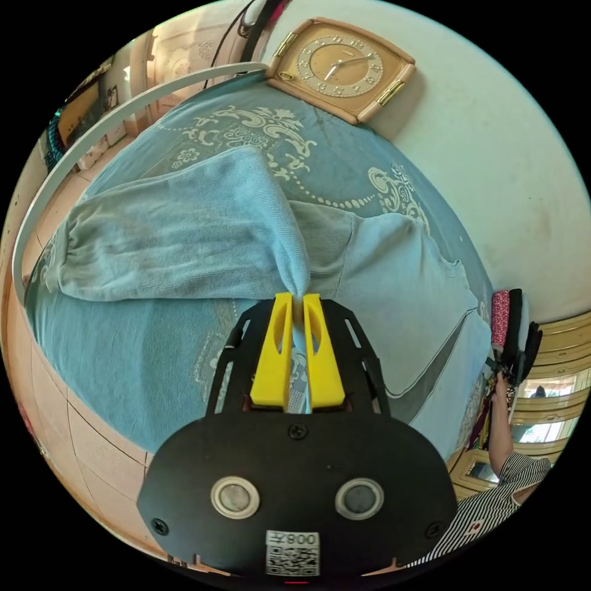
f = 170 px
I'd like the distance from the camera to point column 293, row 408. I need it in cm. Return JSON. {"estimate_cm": 22.2}
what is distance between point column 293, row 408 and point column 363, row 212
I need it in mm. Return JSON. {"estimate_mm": 402}
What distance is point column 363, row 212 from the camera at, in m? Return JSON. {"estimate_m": 0.337}
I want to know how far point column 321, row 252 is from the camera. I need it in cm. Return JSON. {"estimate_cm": 28.0}
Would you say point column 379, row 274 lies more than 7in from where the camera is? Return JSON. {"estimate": true}
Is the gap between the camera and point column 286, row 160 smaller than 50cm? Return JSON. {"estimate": true}
